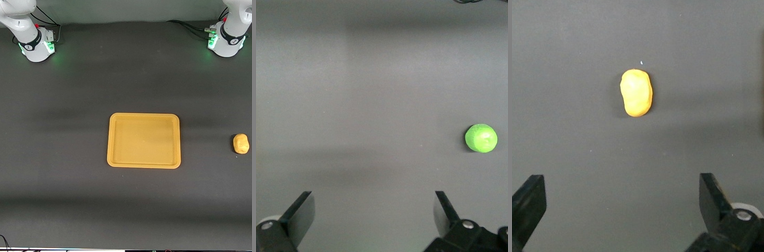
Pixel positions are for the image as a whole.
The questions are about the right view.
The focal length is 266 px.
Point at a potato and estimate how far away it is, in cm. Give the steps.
Position in the image: (635, 93)
Edges: (631, 68), (642, 115)
Size in the image = sqrt((642 - 631)**2 + (115 - 68)**2) = 48 px
Actual size ~ 9.2 cm
Distance = focal length * actual size / size in the image = 266 * 9.2 / 48 = 51.0 cm
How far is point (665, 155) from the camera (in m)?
0.576
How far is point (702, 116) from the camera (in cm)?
55.9
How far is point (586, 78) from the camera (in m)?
0.547
